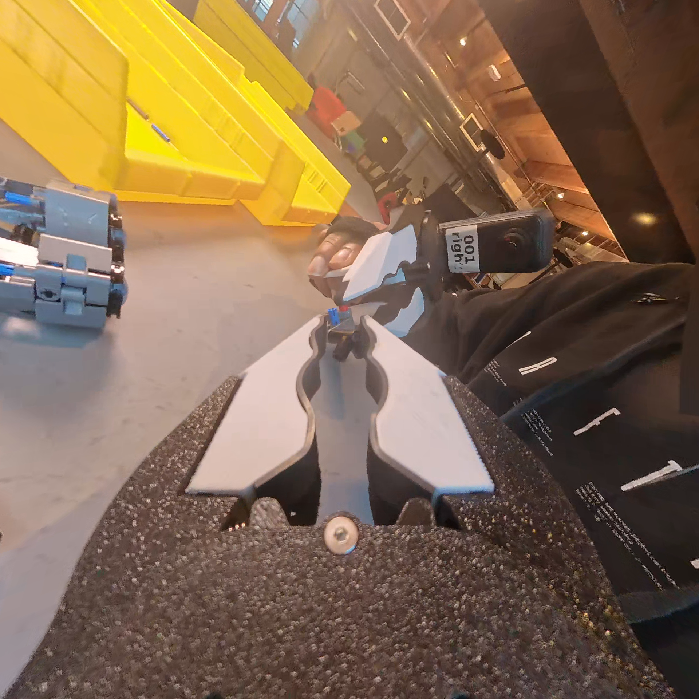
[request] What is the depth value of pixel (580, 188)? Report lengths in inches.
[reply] around 174.0 inches
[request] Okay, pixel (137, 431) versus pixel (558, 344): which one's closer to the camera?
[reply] pixel (137, 431)
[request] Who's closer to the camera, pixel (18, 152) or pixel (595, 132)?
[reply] pixel (18, 152)
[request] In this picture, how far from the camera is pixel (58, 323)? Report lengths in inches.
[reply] around 6.0 inches
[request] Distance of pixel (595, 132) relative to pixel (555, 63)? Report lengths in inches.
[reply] around 33.8 inches
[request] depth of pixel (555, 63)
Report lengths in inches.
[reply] around 117.0 inches
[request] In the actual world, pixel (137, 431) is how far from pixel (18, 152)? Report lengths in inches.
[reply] around 8.7 inches
